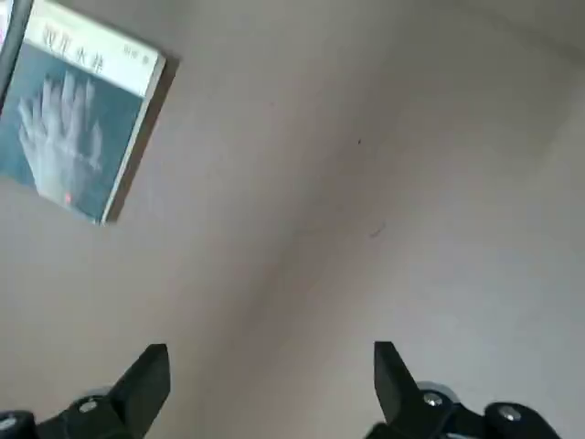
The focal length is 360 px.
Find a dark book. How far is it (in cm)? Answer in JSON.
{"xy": [78, 127], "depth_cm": 41.5}
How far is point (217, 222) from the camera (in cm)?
41.1
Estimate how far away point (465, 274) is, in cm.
37.9
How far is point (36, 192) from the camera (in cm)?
44.1
